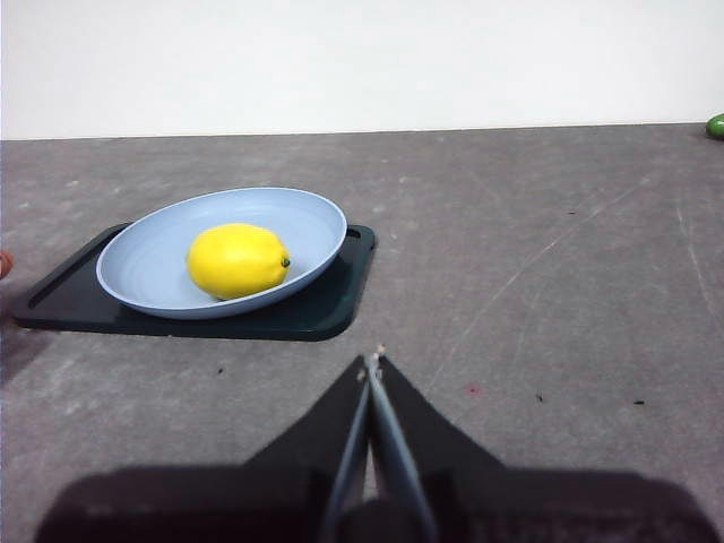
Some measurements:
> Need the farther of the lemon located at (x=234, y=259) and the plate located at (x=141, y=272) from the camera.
Farther: the plate
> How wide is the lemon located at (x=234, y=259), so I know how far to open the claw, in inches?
That'd be about 2.7 inches.
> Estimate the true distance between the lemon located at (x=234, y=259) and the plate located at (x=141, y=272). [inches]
About 4.6 inches.
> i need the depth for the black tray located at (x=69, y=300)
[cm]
Depth: 40.4 centimetres.
